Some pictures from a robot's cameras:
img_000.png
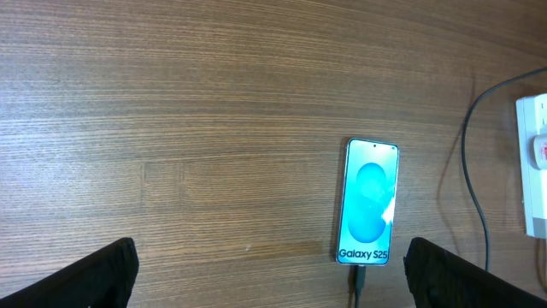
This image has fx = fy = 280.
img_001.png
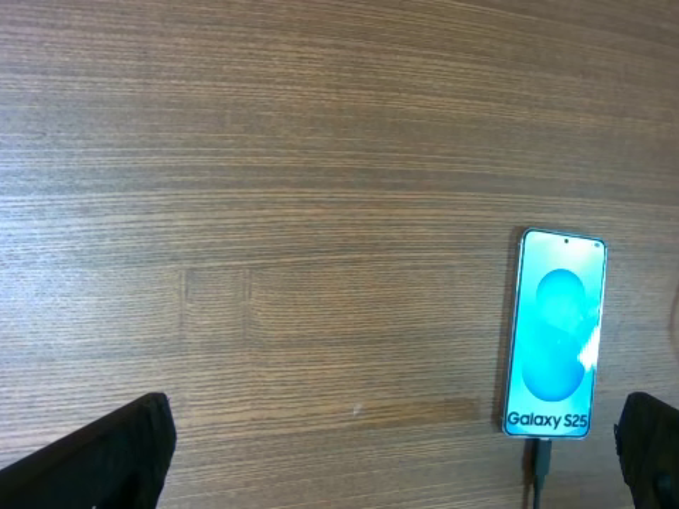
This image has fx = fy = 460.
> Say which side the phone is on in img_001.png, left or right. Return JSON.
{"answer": "right"}
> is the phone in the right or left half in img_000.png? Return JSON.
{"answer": "right"}
